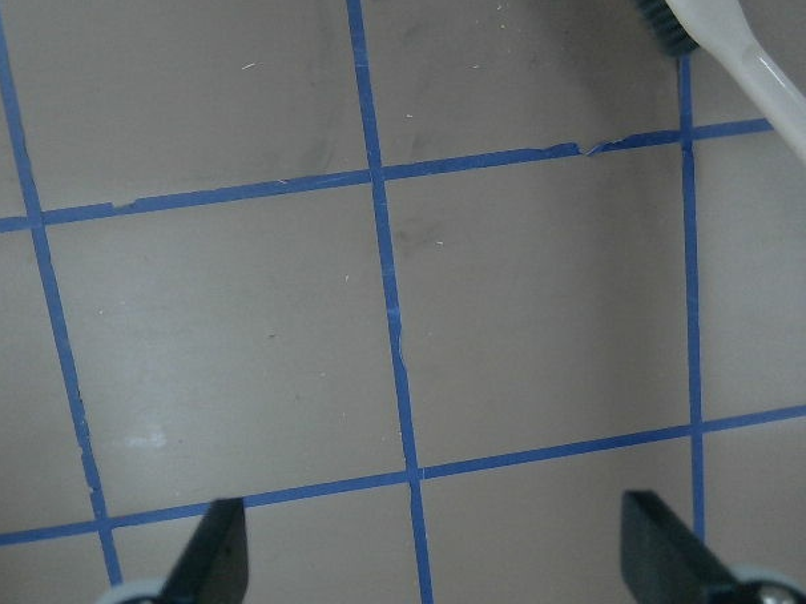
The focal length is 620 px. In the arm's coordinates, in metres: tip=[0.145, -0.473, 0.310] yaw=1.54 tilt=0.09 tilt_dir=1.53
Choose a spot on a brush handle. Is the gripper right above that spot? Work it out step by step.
Brush handle: at (760, 77)
Going straight down, the gripper lands at: (364, 320)
Offset right in the image ≈ 0.257 m
Offset up in the image ≈ 0.162 m
Image right, in the arm's axes = (cos(yaw), sin(yaw)) = (cos(1.54), sin(1.54)) = (0.031, 1.000)
Image up, in the arm's axes = (-sin(yaw), cos(yaw)) = (-1.000, 0.031)
Move = offset right × image right + offset up × image up = 0.257 × (0.031, 1.000) + 0.162 × (-1.000, 0.031) = (-0.154, 0.262) m
New position = tip + move = (0.145, -0.473) + (-0.154, 0.262) = (-0.009, -0.211) m
Length of the move = √((-0.154)² + 0.262²) = 0.304 m
Lined up (within 0.02 m)? 0.304 ≥ 0.02, so no
